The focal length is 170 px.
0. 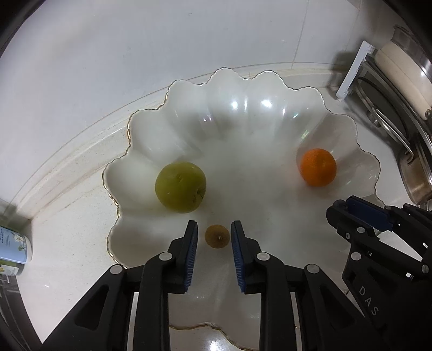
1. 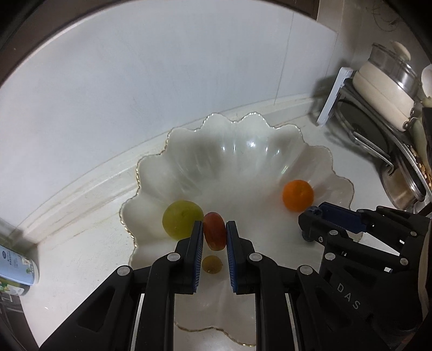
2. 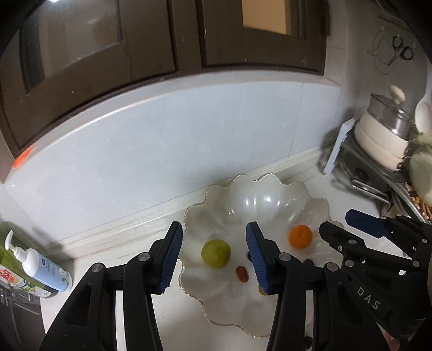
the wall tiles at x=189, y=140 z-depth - 237 mm.
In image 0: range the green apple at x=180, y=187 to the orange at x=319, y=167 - 144 mm.
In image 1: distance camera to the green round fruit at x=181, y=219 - 169 mm.
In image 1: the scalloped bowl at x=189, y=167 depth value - 229 mm.
